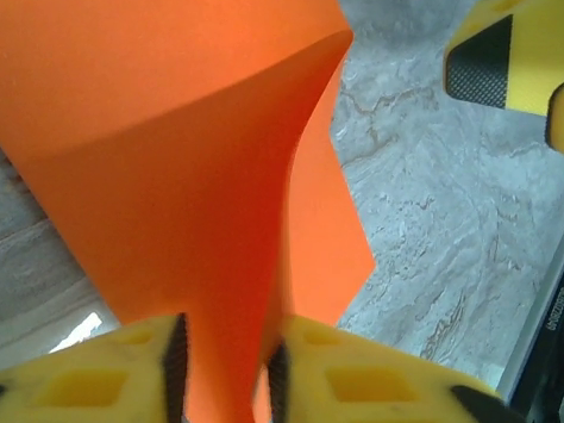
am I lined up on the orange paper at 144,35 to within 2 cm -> No
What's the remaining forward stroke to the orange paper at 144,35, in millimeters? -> 43 mm
